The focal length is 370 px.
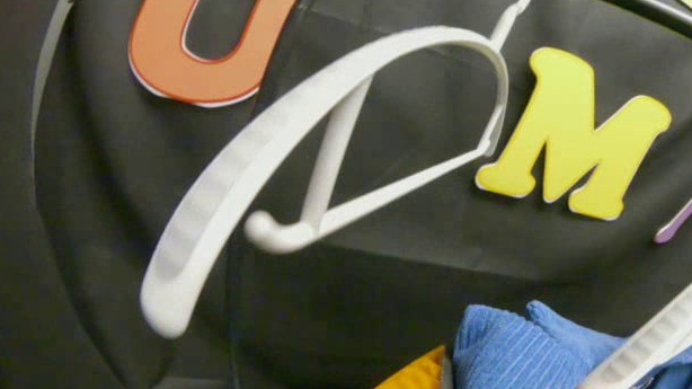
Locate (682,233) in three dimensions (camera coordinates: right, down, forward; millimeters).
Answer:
(760, 111, 557)

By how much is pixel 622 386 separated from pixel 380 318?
1.945 feet

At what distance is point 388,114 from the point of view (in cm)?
48.1

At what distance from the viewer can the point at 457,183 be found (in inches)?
20.33

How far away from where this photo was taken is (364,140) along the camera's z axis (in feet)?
1.626

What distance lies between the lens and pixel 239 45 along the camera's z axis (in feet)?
1.443

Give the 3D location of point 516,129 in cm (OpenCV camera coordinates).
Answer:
(24.5, -11.2, 47.5)

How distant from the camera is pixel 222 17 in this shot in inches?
16.67

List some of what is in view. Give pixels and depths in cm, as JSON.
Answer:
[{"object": "blue cloth", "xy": [516, 360], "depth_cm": 9.6}, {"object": "black rail", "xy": [651, 9], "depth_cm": 12.0}]

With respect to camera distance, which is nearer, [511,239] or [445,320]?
[511,239]

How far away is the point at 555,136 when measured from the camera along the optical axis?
1.554 feet

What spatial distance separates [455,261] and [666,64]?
57.0 centimetres

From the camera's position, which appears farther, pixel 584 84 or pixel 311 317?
pixel 311 317

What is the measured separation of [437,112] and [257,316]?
1.702ft

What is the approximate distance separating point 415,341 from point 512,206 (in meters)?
0.373

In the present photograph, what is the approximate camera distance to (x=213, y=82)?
1.507 feet

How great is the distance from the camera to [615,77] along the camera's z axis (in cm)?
43.3

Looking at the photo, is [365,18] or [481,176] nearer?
[365,18]
